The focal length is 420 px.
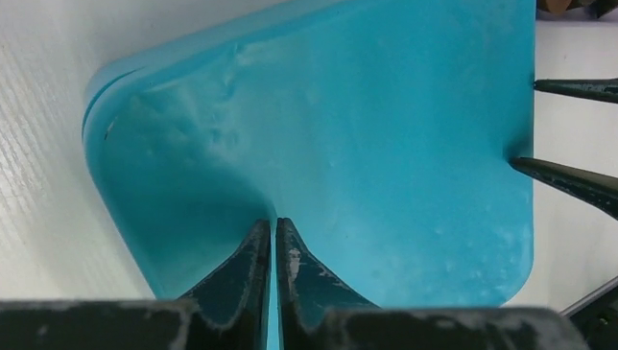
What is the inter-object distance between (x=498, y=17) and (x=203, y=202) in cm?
13.4

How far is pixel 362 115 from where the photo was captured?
153mm

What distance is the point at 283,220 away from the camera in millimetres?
136

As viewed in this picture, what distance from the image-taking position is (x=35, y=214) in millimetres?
170

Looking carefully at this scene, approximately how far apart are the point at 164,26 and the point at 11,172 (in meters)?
0.088

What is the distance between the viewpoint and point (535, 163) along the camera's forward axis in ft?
0.628

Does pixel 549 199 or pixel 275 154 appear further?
pixel 549 199

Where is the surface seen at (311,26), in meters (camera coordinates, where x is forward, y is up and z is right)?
(0.132, 0.047, 0.000)

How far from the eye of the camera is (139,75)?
0.380 ft

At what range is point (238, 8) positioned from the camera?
18.2cm

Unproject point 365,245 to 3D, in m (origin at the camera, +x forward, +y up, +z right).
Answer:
(0.177, -0.030, 0.023)

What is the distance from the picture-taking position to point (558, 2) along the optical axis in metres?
0.247

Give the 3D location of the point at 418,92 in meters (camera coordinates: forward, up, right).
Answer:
(0.162, 0.032, 0.042)

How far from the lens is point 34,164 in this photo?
16.4 centimetres

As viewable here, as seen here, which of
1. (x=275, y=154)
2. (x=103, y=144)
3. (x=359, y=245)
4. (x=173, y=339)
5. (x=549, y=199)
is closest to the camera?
(x=173, y=339)

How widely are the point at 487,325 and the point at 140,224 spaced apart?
4.43 inches

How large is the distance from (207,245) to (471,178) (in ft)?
0.405

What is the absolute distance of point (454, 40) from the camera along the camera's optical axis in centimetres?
16.1

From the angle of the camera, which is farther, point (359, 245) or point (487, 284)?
point (487, 284)

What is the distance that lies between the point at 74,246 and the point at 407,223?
15.1 cm

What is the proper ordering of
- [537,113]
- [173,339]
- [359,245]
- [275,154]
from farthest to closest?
1. [537,113]
2. [359,245]
3. [275,154]
4. [173,339]

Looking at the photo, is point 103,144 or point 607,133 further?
point 607,133

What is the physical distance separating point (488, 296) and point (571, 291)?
23.5 cm
